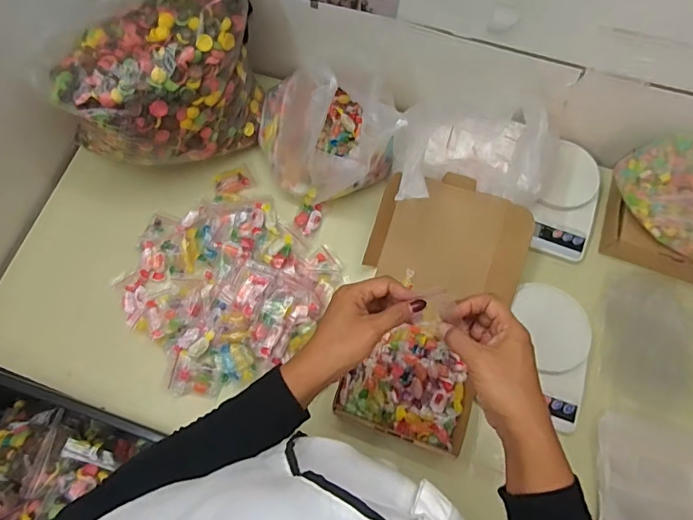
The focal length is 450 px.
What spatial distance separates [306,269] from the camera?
2.284 ft

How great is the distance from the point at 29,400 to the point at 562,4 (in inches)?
39.52

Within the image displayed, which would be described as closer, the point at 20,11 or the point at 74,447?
the point at 20,11

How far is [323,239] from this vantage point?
71.8cm

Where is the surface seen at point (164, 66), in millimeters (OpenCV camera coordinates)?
(-233, -248, 543)

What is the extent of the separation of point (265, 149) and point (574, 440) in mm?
595

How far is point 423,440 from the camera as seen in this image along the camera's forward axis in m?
0.622

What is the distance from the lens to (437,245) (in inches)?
27.89

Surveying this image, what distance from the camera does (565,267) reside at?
71.5 centimetres

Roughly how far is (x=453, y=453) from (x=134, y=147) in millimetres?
587

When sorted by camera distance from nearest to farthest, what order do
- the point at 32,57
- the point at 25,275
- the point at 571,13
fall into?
the point at 571,13 < the point at 32,57 < the point at 25,275

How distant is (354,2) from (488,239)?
1.272 ft

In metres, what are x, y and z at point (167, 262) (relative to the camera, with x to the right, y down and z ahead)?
(-0.278, 0.001, 0.683)

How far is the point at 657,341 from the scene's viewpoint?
693 millimetres

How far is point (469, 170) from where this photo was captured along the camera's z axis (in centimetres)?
70.1

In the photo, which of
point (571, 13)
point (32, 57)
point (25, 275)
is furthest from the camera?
point (25, 275)

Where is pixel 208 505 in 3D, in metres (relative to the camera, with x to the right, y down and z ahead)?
(-0.089, 0.154, 0.294)

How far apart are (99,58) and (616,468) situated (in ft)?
2.781

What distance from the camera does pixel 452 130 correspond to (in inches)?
28.75

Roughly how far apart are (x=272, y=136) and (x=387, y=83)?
194 mm

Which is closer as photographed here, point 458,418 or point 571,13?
point 571,13

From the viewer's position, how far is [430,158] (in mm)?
695

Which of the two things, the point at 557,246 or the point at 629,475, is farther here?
the point at 557,246
